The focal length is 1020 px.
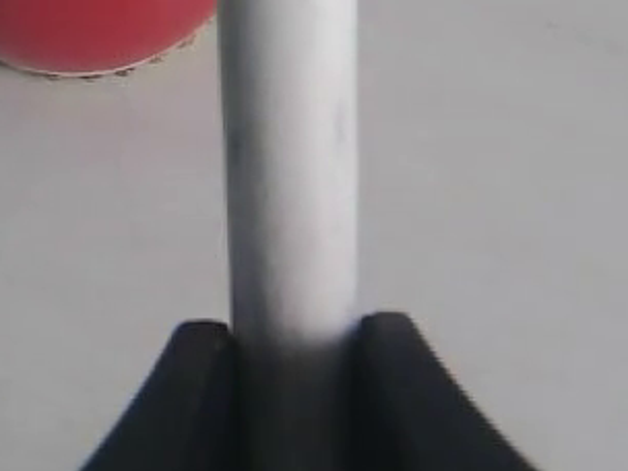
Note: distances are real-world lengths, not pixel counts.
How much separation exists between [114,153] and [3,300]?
0.06 m

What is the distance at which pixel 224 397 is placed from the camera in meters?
0.10

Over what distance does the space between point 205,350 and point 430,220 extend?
25.6 cm

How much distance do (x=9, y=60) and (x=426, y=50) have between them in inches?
5.97

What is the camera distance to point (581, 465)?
33.7 cm

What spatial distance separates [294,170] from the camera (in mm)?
98

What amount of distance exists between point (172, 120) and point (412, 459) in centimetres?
28.5

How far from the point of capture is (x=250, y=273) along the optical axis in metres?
0.10

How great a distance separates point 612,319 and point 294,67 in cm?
28.2

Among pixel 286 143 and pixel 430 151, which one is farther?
pixel 430 151

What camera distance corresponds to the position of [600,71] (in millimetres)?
382

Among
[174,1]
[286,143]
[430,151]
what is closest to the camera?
[286,143]

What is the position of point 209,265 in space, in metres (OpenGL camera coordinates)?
(-0.035, -0.010, -0.346)

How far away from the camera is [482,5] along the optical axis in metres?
0.39

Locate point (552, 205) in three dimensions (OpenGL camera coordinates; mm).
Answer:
(84, 11, -364)

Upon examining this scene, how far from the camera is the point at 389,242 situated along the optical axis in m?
0.35

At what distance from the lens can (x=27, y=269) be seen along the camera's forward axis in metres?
0.34

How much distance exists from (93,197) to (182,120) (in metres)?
0.04

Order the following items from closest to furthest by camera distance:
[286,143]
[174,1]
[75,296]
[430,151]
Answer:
[286,143] → [174,1] → [75,296] → [430,151]

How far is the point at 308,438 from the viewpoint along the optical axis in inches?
4.31

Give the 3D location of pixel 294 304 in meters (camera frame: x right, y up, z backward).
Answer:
(-0.002, -0.007, -0.103)

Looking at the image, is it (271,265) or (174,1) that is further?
(174,1)
